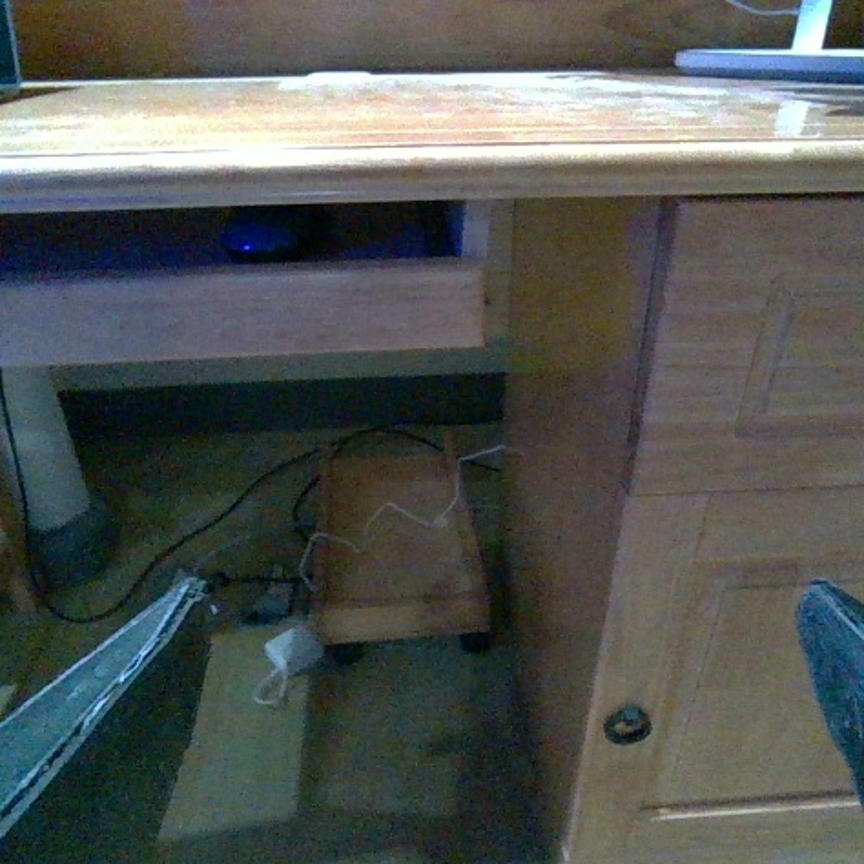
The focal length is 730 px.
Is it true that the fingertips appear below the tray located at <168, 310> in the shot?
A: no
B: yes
B
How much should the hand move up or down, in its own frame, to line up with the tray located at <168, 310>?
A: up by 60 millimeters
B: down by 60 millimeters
B
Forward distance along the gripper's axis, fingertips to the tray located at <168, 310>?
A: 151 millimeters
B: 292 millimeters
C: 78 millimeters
B
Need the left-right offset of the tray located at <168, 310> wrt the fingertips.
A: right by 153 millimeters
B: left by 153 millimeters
B
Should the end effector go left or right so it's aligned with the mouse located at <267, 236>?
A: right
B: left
B
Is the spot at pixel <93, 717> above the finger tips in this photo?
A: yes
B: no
B
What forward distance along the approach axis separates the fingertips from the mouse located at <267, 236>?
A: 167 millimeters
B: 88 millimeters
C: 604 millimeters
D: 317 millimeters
D
